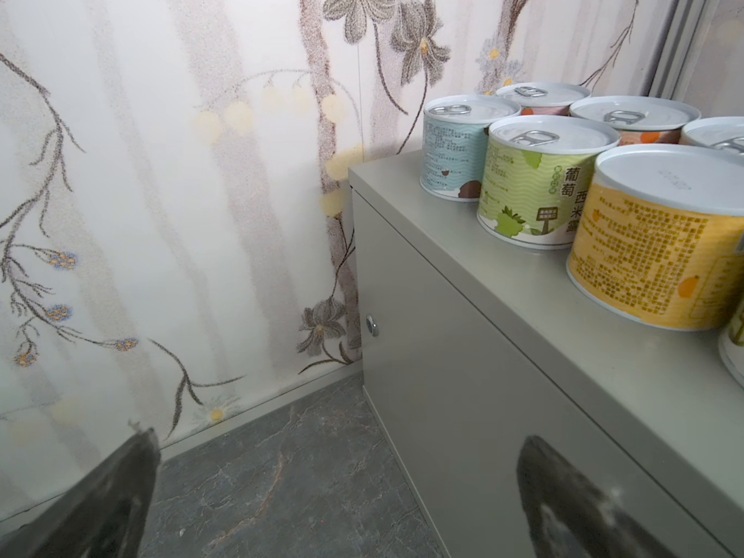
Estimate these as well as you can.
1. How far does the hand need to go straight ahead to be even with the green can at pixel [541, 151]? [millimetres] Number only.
151
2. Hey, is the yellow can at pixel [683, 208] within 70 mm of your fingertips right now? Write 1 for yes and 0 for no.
0
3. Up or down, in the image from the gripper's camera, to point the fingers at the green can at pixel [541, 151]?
up
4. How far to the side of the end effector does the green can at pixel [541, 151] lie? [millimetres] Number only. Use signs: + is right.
125
